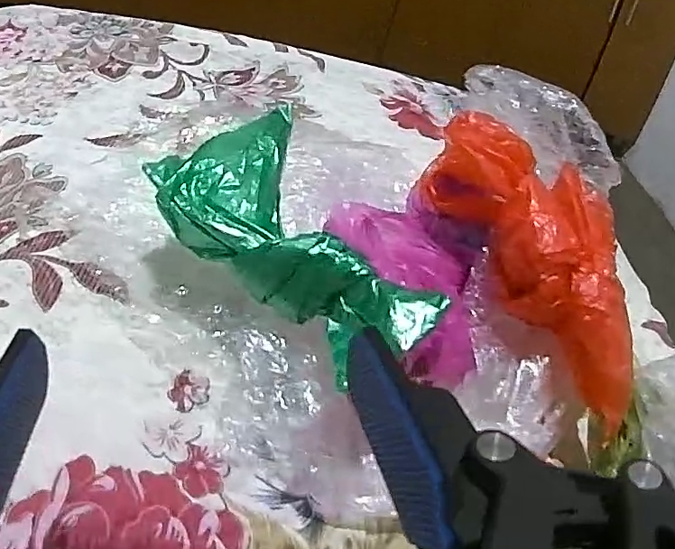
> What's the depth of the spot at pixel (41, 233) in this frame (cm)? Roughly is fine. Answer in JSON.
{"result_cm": 23}
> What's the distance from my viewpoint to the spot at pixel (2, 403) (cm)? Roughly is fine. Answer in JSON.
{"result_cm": 8}
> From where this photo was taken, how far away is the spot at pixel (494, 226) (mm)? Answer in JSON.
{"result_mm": 234}
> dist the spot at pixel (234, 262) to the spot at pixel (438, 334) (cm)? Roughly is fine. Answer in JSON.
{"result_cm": 9}
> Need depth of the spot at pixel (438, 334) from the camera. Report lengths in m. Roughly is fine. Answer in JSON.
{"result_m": 0.23}
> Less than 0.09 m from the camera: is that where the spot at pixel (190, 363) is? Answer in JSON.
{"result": false}
